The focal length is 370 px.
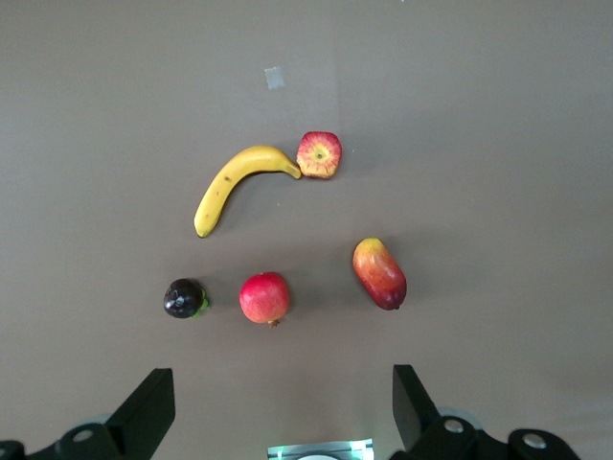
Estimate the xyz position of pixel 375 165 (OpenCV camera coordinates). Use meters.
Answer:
(0.104, -0.107, 0.579)

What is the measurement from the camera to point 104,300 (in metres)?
0.63

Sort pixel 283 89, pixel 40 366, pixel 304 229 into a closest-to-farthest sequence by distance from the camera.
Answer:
pixel 283 89
pixel 304 229
pixel 40 366

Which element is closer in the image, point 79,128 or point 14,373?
point 79,128

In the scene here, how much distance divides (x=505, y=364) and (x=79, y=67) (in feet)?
2.77

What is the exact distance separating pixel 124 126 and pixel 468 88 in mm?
529

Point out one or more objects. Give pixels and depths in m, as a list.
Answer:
- red pomegranate [264,297]: 0.557 m
- small red-and-yellow apple [319,154]: 0.517 m
- red-yellow mango [379,273]: 0.563 m
- green stem [204,306]: 0.609 m
- curved yellow banana [232,182]: 0.550 m

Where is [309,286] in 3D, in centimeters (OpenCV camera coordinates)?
(0.1, 8.6, 62.0)

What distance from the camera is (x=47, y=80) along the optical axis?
0.56 meters

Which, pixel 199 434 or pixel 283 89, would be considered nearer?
pixel 283 89

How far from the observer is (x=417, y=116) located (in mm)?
564

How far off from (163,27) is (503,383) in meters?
0.81

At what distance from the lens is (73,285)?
2.039 ft

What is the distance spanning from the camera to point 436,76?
0.55 meters

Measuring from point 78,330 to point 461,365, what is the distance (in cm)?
67.1

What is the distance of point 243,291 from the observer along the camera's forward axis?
568mm

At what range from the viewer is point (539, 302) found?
0.62 metres

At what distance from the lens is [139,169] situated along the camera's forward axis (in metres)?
0.58
